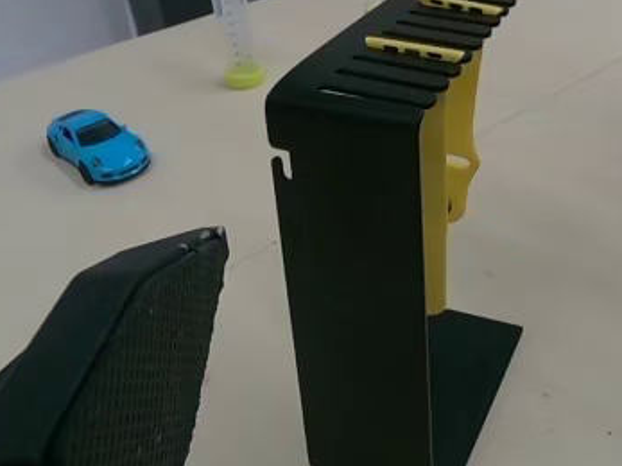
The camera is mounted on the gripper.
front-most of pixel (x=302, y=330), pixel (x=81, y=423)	pixel (x=81, y=423)
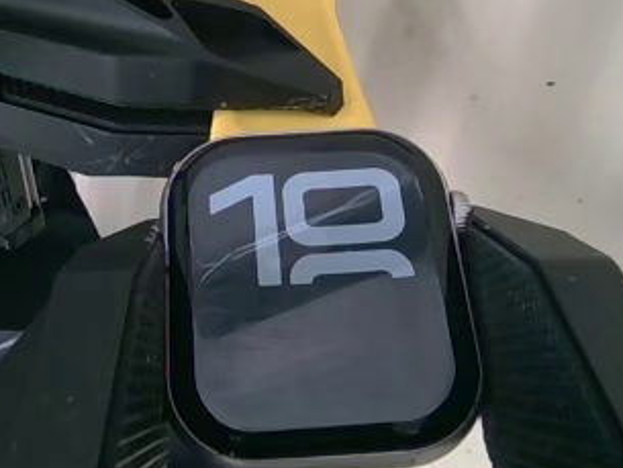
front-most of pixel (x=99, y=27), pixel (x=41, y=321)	pixel (x=41, y=321)
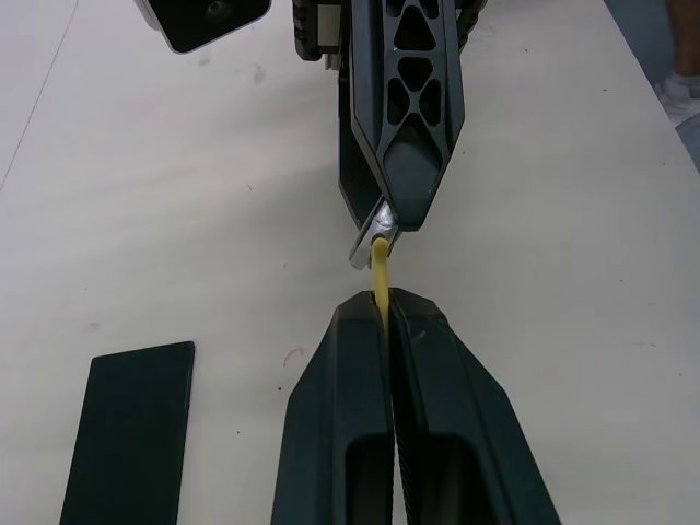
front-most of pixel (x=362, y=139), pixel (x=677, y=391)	pixel (x=362, y=139)
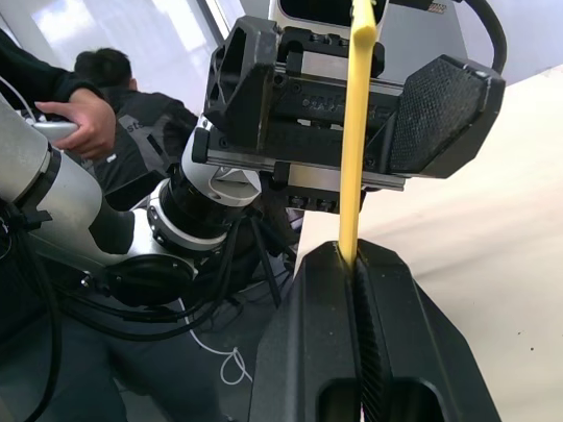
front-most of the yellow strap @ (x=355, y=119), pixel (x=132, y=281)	yellow strap @ (x=355, y=119)
